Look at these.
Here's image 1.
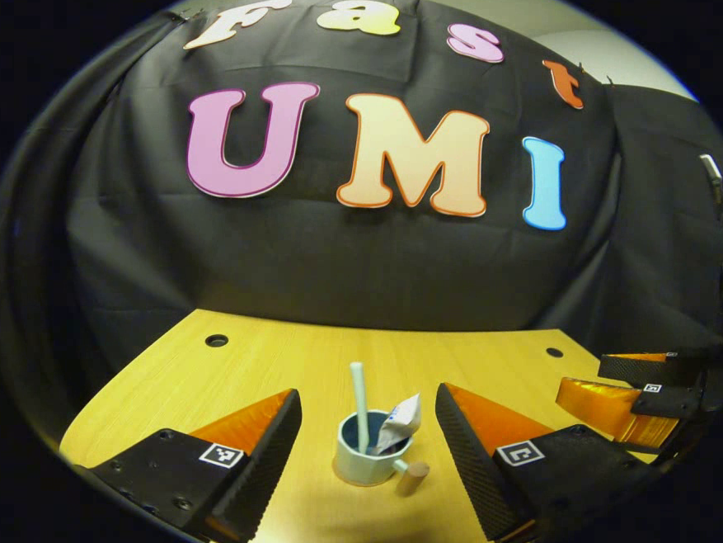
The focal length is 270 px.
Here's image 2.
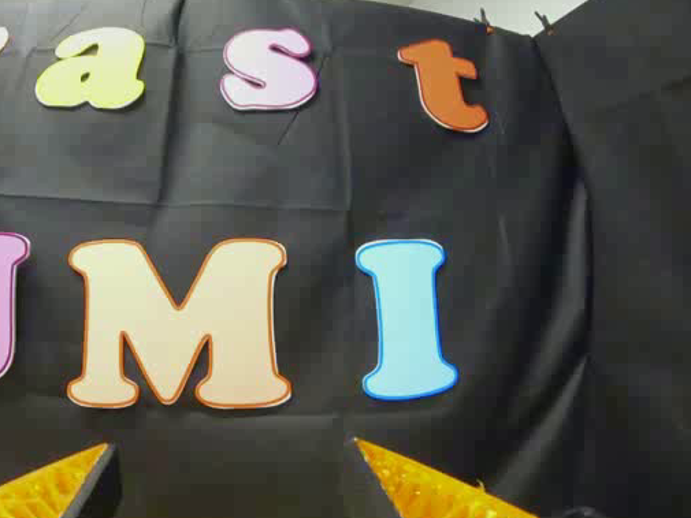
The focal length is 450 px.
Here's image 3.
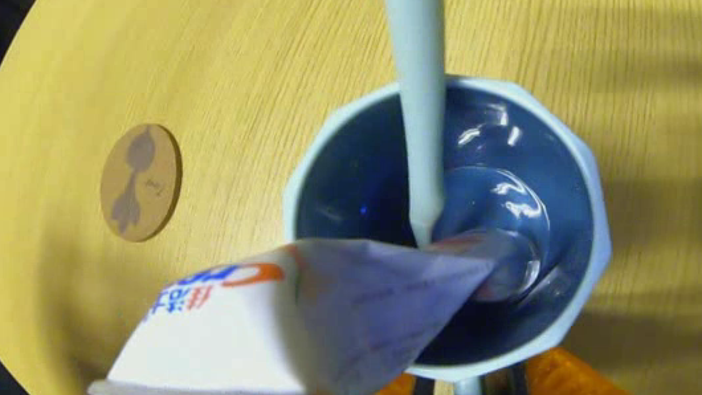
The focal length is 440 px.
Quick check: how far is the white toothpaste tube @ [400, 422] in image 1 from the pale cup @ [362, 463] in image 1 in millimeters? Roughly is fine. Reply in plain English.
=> The direct distance between the white toothpaste tube @ [400, 422] in image 1 and the pale cup @ [362, 463] in image 1 works out to 74 mm.
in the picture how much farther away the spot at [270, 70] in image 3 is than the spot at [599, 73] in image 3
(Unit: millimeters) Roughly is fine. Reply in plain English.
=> The spot at [270, 70] in image 3 sits deeper in the scene than the spot at [599, 73] in image 3, by 71 mm.
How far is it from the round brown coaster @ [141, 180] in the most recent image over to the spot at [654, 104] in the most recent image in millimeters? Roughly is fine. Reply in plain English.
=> The Euclidean distance from the round brown coaster @ [141, 180] in the most recent image to the spot at [654, 104] in the most recent image measures 310 mm.
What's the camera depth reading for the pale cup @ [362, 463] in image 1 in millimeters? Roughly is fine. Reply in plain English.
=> Relative to the camera, the pale cup @ [362, 463] in image 1 sits at a depth of 188 mm.
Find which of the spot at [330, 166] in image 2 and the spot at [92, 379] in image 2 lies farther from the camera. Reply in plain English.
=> Seen from the camera, of the spot at [330, 166] in image 2 and the spot at [92, 379] in image 2 the further one is the spot at [330, 166] in image 2.
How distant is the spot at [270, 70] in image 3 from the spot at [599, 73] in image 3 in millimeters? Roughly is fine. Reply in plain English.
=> From the spot at [599, 73] in image 3 to the spot at [270, 70] in image 3 it is 186 mm.
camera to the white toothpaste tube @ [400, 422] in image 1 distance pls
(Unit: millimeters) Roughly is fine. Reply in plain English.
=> By my estimate, the white toothpaste tube @ [400, 422] in image 1 is 182 mm from the camera.
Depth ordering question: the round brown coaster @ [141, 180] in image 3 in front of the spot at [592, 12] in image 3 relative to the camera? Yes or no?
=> No.
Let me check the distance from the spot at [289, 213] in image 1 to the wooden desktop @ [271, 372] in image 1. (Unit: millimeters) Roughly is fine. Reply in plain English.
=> The straight-line distance between the spot at [289, 213] in image 1 and the wooden desktop @ [271, 372] in image 1 is 363 mm.
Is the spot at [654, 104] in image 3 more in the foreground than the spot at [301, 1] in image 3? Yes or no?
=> Yes.
